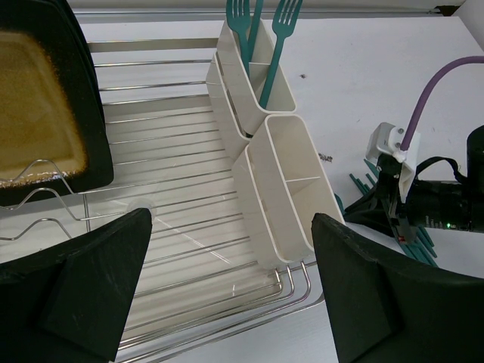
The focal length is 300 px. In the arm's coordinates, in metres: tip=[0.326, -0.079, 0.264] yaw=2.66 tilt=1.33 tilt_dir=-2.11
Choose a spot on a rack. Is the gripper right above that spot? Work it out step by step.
Rack: at (204, 290)
Going straight down, the gripper lands at: (192, 279)
Gap right in the image: about 0.015 m
Gap up in the image: about -0.011 m
Image right, in the arm's axes = (cos(yaw), sin(yaw)) = (cos(2.66), sin(2.66)) = (-0.886, 0.463)
Image up, in the arm's axes = (-sin(yaw), cos(yaw)) = (-0.463, -0.886)
Move = gap right * image right + gap up * image up = 0.015 * (-0.886, 0.463) + (-0.011) * (-0.463, -0.886) = (-0.008, 0.017) m
New position = tip + move = (0.326, -0.079) + (-0.008, 0.017) = (0.318, -0.062) m
Length of the move = sqrt((-0.008)^2 + 0.017^2) = 0.019 m
Lined up (within 0.02 m)? 0.019 < 0.02, so yes
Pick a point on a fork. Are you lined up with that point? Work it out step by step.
Fork: at (283, 29)
Going straight down, the gripper lands at: (192, 279)
Gap right in the image: about 0.056 m
Gap up in the image: about 0.213 m
Image right, in the arm's axes = (cos(yaw), sin(yaw)) = (cos(2.66), sin(2.66)) = (-0.886, 0.463)
Image up, in the arm's axes = (-sin(yaw), cos(yaw)) = (-0.463, -0.886)
Move = gap right * image right + gap up * image up = 0.056 * (-0.886, 0.463) + 0.213 * (-0.463, -0.886) = (-0.148, -0.163) m
New position = tip + move = (0.326, -0.079) + (-0.148, -0.163) = (0.178, -0.242) m
Length of the move = sqrt((-0.148)^2 + (-0.163)^2) = 0.220 m
Lined up (within 0.02 m)? 0.220 >= 0.02, so no
